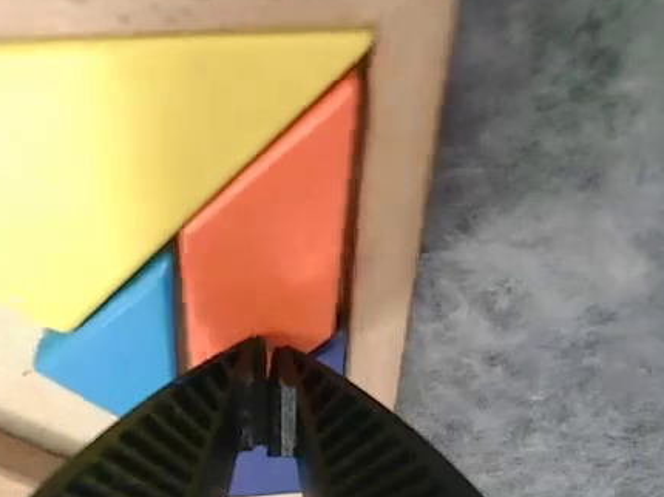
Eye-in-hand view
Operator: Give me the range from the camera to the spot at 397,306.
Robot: 123mm
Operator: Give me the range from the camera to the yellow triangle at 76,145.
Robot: 96mm
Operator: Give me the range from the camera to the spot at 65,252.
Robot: 106mm
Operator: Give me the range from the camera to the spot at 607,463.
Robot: 175mm
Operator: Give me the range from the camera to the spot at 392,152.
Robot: 104mm
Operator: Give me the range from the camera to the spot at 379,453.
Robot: 99mm
